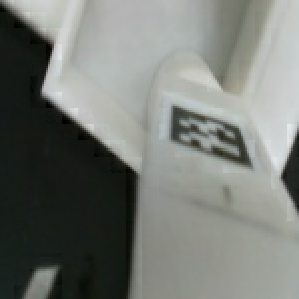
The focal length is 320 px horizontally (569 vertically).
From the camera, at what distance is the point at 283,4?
4.67 inches

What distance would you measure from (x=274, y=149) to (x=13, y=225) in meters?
0.120

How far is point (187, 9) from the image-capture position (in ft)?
0.457

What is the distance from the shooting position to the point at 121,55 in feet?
0.466

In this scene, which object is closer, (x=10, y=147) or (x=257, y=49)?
(x=257, y=49)

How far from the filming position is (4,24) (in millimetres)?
138

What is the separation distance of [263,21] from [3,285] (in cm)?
14.0

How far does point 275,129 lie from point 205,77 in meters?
0.032

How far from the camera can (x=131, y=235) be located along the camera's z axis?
0.527 ft

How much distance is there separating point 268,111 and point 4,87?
4.40 inches

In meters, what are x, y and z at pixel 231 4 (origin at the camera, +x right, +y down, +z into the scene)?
(0.037, -0.037, 0.140)

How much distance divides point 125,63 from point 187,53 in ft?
0.093

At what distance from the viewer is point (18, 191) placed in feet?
0.504

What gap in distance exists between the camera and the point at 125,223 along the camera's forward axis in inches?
6.26

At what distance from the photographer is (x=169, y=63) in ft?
0.466

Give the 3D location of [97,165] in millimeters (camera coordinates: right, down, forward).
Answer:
(-24, 4, 153)

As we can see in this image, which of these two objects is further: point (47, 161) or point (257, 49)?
point (47, 161)

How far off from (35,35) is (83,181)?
0.140 ft

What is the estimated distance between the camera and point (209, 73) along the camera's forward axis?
0.142 m

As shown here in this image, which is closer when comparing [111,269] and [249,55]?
[249,55]

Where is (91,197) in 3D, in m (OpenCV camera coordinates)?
(-0.028, 0.013, 0.156)
